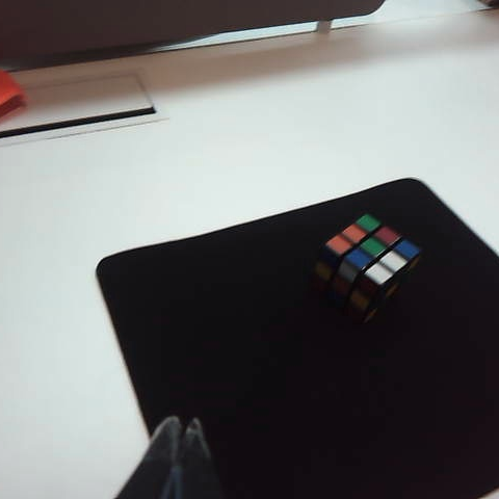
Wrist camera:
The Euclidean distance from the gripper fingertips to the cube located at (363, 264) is 29.4 cm.
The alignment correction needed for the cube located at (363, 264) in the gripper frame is 11.1 cm to the right and 10.7 cm down.
